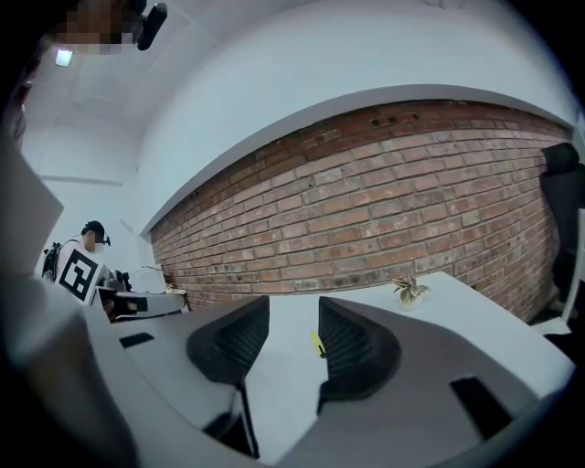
Q1. In the actual world, the point at <356, 207> is how far from the point at <313, 273>? (Unit: centimetres)
A1. 30.4

Q2. Could you work out the distance between the point at <351, 134> and the point at <374, 260>? (Unit: centimetres)
A2. 49.6

Q3. What's the 3D distance the point at <379, 148> to the point at <370, 208>? (Unit: centimetres)
A3. 24.0

Q4. Taking 26 cm as the threshold, is the point at <356, 207> beyond it from the camera? True or false?
A4. True.

Q5. Which one is farther, camera-wise: the point at <374, 260> or the point at <313, 273>?
A5. point at <313, 273>

Q6. What's the camera depth reading for the point at <379, 148>? (Unit: centimetres)
A6. 42.4

Q7. I need to know: is the point at <406, 134> over 86 cm from the camera? True or false?
A7. False.

